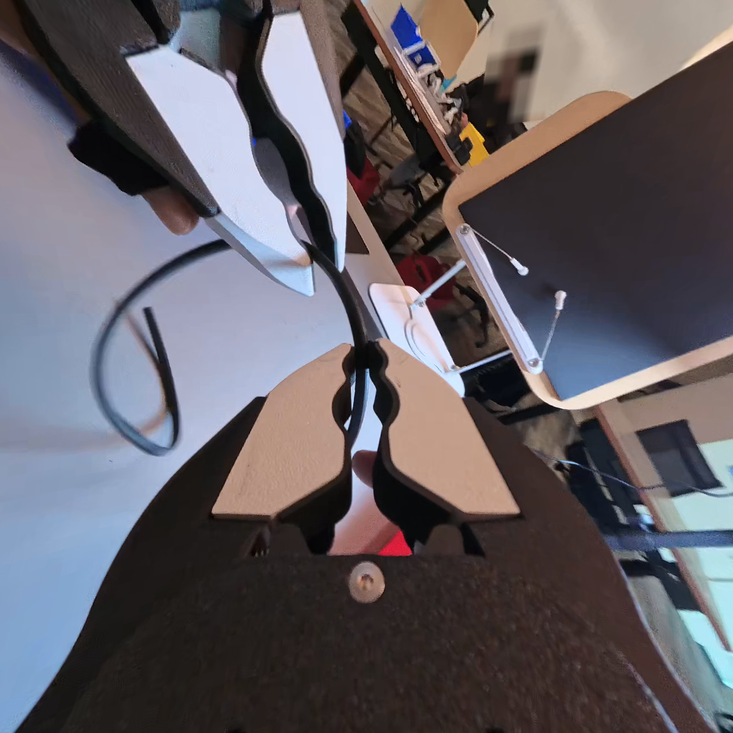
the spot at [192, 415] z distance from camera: 9.3 inches
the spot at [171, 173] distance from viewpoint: 3.8 inches
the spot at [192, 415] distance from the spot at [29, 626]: 5.1 inches
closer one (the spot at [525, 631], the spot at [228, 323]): the spot at [525, 631]
